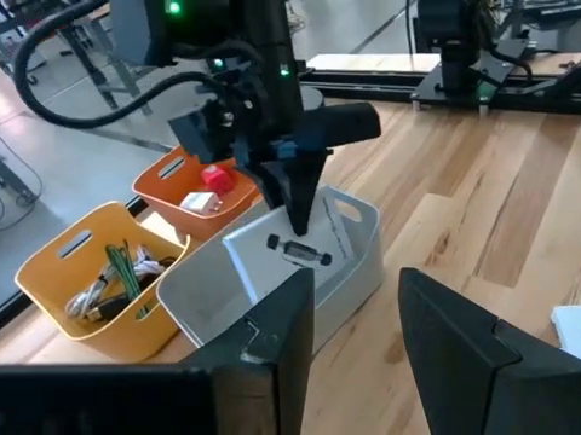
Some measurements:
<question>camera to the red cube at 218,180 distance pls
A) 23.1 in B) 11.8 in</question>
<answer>A</answer>
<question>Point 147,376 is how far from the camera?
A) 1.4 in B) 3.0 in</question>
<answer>A</answer>
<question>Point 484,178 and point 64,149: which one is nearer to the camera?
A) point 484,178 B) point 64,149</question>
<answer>A</answer>
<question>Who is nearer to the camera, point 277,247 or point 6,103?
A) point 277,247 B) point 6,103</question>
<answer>A</answer>
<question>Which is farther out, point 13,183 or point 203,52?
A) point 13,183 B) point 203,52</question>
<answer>A</answer>
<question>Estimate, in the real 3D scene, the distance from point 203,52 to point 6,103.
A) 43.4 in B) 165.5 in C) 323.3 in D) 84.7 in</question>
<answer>B</answer>
